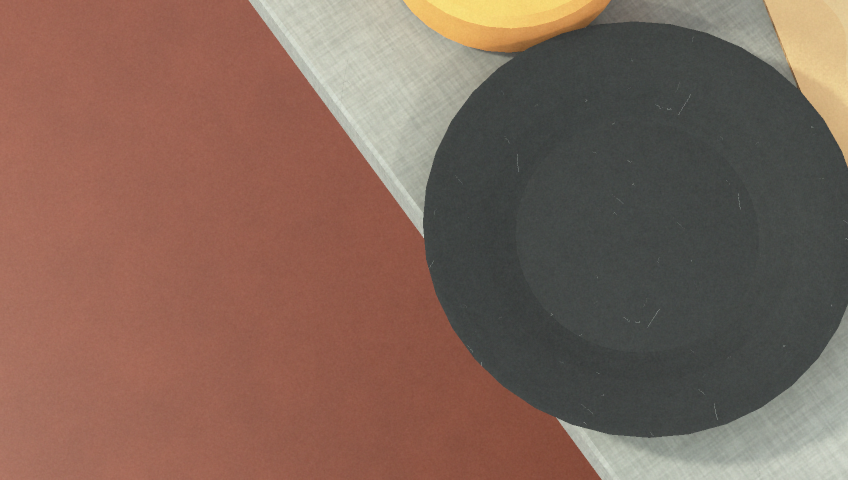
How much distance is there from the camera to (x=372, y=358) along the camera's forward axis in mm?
1657

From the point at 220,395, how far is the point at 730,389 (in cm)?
91.7

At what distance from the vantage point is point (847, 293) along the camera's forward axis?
2.607ft

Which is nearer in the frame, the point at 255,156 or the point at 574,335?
the point at 574,335

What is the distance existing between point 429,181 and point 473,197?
21 millimetres

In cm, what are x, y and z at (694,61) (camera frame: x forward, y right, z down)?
(83.2, 12.1, -8.0)

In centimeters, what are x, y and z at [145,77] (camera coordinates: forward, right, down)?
(173.9, -26.0, -15.1)

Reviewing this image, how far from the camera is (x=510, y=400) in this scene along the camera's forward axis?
1.644 m

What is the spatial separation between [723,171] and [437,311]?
853mm

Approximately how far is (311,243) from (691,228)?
2.935 feet

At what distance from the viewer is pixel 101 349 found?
1.661 metres

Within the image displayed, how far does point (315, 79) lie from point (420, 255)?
2.738 feet

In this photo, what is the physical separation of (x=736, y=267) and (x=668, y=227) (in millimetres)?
34

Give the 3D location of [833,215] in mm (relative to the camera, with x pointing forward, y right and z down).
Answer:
(809, 177, -11)

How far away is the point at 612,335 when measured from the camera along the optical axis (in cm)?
80.8

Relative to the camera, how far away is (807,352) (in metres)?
0.788

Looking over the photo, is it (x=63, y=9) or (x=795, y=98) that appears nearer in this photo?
(x=795, y=98)

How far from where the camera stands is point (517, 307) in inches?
31.78

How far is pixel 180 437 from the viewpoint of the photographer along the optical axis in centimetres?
163.7

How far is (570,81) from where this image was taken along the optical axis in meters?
0.833

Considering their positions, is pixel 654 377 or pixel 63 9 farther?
pixel 63 9
